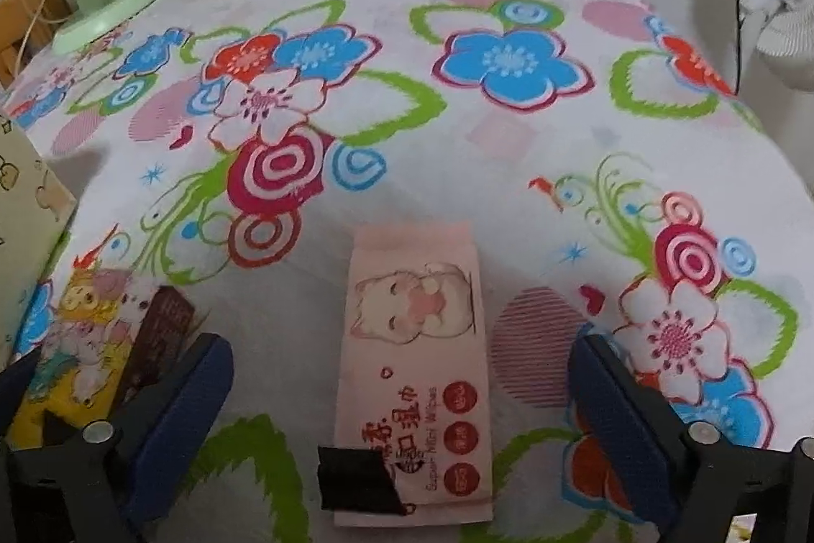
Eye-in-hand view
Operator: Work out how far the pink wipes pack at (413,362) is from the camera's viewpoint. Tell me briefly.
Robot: The pink wipes pack at (413,362) lies at roughly 11.2 centimetres from the camera.
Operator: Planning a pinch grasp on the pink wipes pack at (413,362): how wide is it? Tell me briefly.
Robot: The pink wipes pack at (413,362) is roughly 3.9 centimetres across.
